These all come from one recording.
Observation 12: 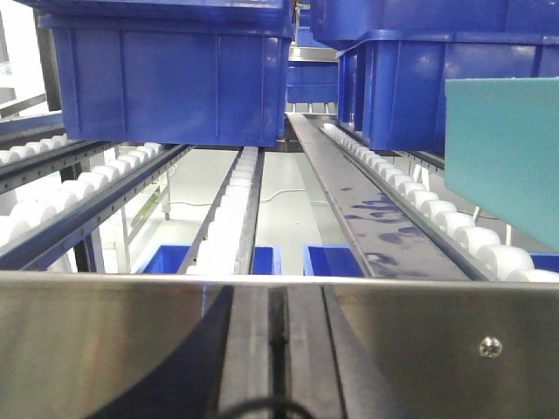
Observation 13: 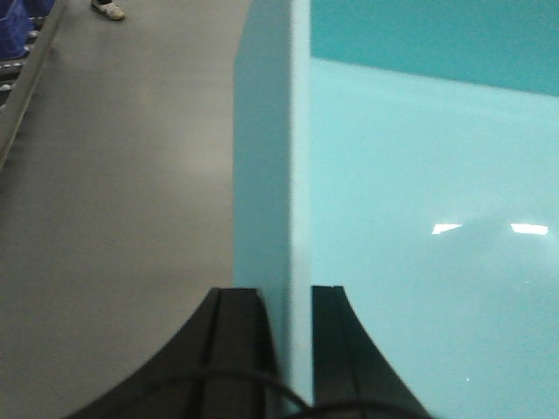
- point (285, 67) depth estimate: 111 mm
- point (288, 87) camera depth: 110 mm
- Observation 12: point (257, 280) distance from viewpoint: 147 mm
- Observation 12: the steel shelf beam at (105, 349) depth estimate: 151 mm
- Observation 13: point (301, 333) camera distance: 83 mm
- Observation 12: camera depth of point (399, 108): 632 mm
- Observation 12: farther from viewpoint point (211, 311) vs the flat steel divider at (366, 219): the flat steel divider at (366, 219)
